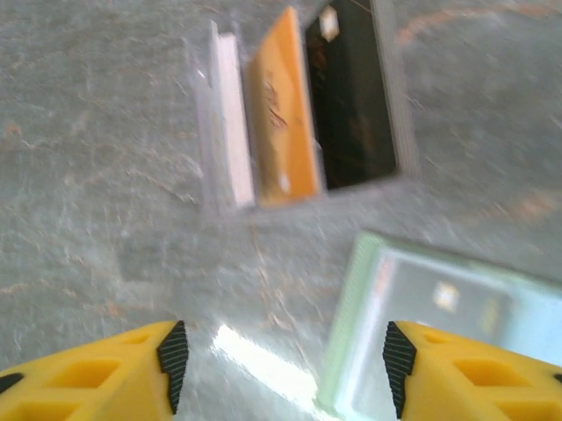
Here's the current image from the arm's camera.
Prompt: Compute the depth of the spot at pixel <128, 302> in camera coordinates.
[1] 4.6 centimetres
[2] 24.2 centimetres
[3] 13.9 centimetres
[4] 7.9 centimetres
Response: [2]

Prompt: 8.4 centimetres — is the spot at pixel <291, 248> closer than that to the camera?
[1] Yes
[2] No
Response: [2]

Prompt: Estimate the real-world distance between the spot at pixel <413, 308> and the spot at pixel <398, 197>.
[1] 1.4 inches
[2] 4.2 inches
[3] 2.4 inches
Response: [3]

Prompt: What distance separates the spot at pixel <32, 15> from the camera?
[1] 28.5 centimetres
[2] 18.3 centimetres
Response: [1]

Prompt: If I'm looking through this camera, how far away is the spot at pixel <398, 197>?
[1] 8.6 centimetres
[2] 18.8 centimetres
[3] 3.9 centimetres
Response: [2]

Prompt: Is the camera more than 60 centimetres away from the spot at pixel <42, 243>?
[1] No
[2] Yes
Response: [1]

